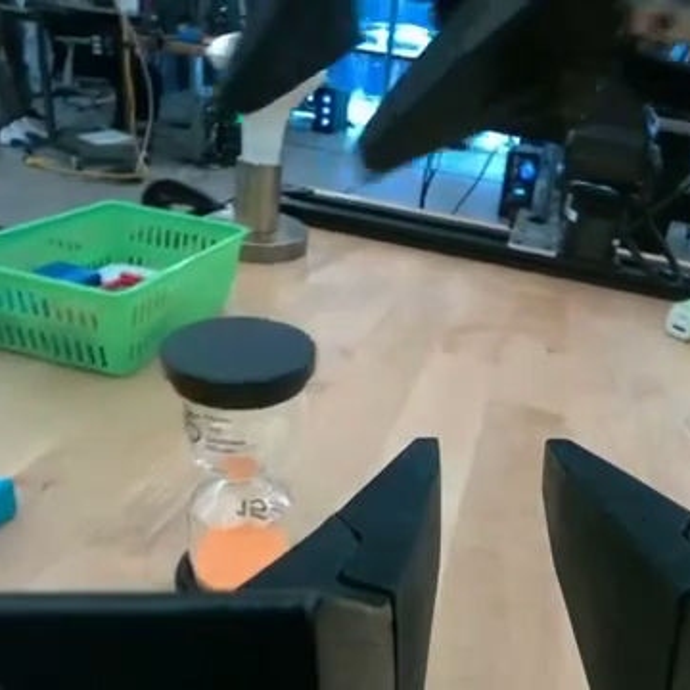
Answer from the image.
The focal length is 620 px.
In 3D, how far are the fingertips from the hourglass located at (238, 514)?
4.6in.
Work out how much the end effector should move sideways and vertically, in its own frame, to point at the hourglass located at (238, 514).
Left by 2.8in / down by 2.3in.
